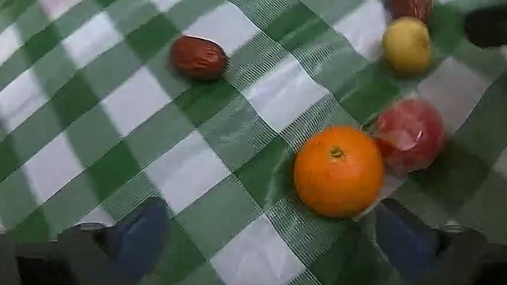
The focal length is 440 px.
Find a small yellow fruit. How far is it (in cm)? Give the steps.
Location: (407, 46)
Edges: (403, 17), (411, 75)
Size in pixels = √((411 − 403)² + (75 − 17)²) = 59 px
Actual size ≈ 2.9 cm
Depth = focal length × actual size / size in pixels = 440 × 2.9 / 59 = 21.6 cm
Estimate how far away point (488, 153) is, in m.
0.174
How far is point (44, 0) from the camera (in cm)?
28.3
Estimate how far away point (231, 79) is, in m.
0.226
